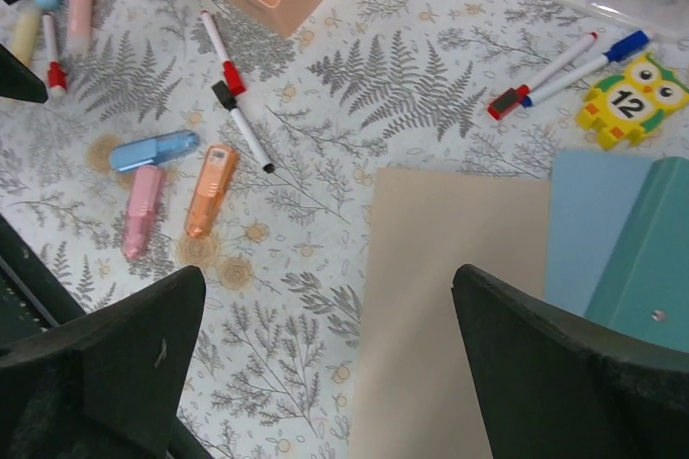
Getting the tan folder at <423, 292> to the owl card at <632, 97> means moving it which way on screen, right or left?
Answer:
right
Does a 7.8 cm forward stroke of the gripper carry the fingertips past the owl card at <632, 97>? Write 1 for yes and 0 for no.
Answer:
0
Moving the gripper left: does that take it away from the teal binder at <687, 268>? Write 1 for yes and 0 for no.
Answer:
1
Does forward motion of 5.6 cm put the gripper's fingertips on the near side of the point level with the teal binder at <687, 268>? Write 1 for yes and 0 for no.
Answer:
1
